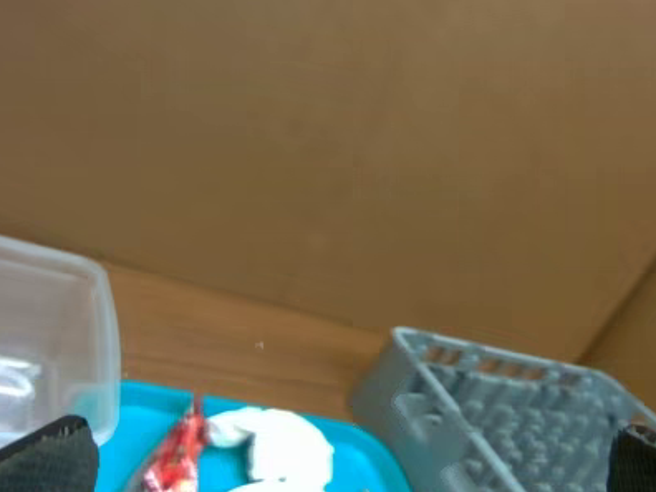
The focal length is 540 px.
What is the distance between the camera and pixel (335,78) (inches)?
24.2
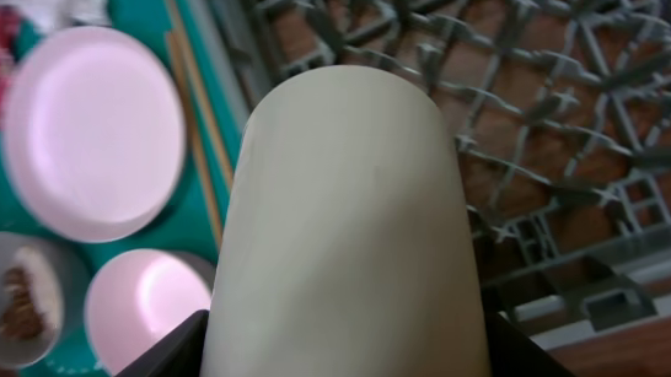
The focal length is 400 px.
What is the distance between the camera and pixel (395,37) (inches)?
11.5
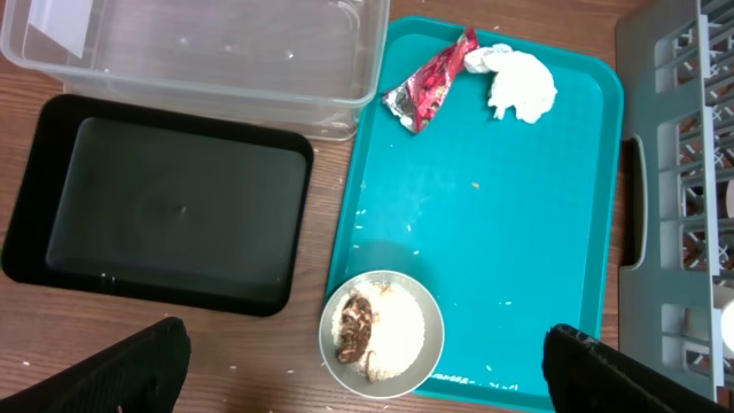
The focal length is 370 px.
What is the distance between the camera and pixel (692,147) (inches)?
14.4
